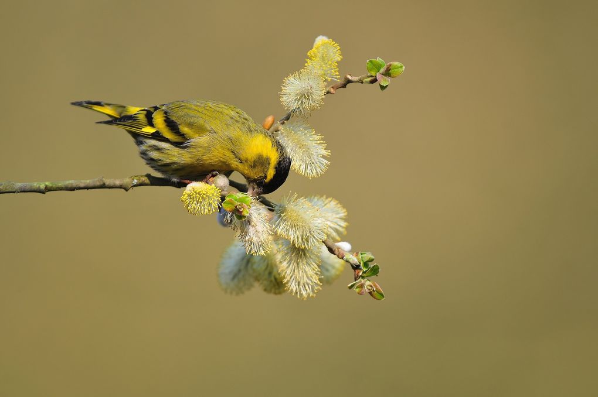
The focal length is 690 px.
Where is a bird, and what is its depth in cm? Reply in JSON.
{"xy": [200, 141], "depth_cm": 35.1}
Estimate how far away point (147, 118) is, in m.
0.380
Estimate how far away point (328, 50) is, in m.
0.285
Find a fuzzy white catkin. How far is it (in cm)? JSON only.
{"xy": [304, 148], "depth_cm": 29.4}
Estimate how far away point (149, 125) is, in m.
0.376
